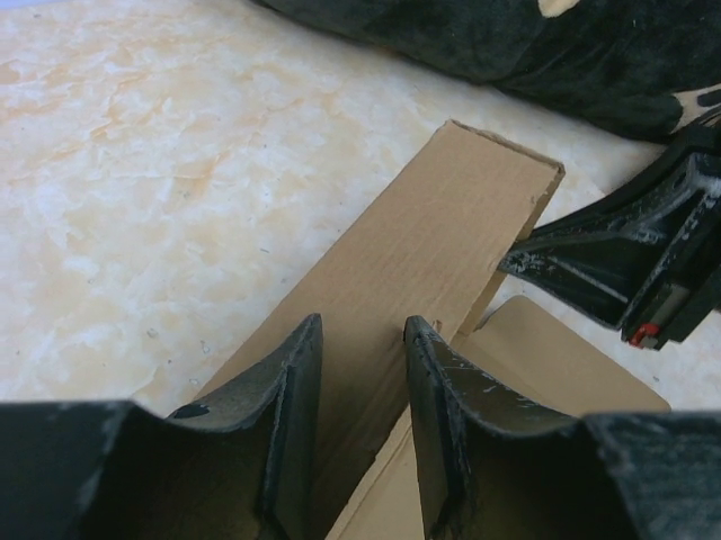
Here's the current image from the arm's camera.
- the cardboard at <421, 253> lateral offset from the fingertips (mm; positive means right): 21
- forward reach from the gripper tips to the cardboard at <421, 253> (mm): 35
